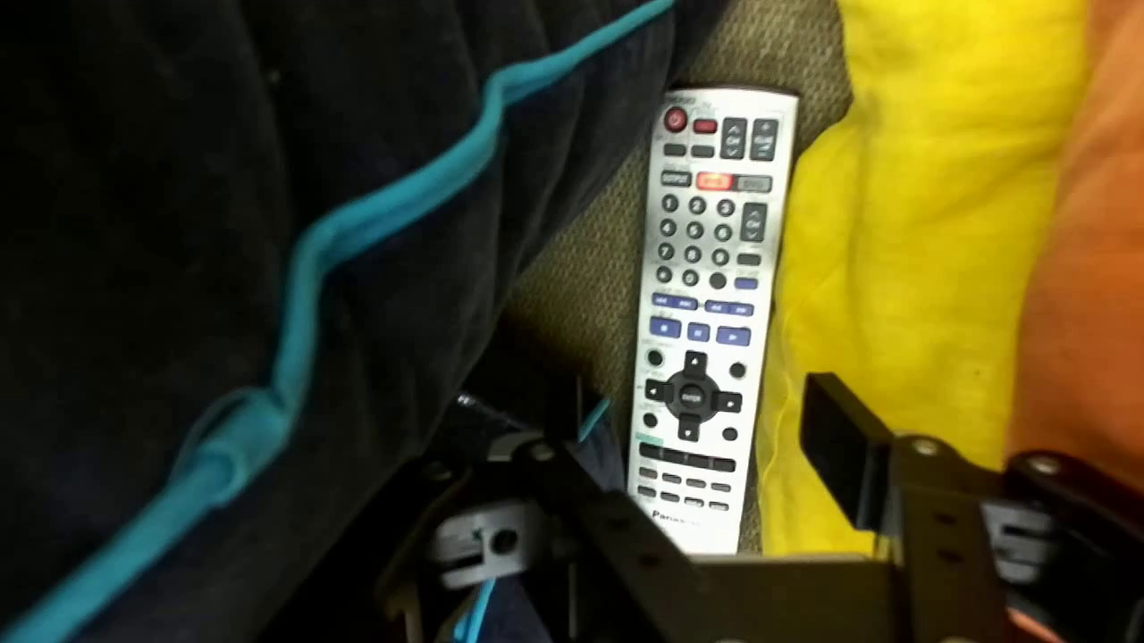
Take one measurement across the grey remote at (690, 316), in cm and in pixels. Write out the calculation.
Real size ≈ 5.0 cm
Endpoints: (639, 310), (768, 326)
Size in pixels = √((768 - 639)² + (326 - 310)²) = 130 px
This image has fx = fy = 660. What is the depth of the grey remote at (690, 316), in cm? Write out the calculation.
Distance = focal length × real size / size in pixels = 660 × 5.0 / 130 = 25.4 cm
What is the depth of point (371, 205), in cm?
9.4
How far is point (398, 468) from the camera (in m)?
0.115
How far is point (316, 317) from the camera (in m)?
0.086
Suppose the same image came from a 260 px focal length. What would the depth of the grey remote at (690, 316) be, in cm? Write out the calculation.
Distance = focal length × real size / size in pixels = 260 × 5.0 / 130 = 10.0 cm
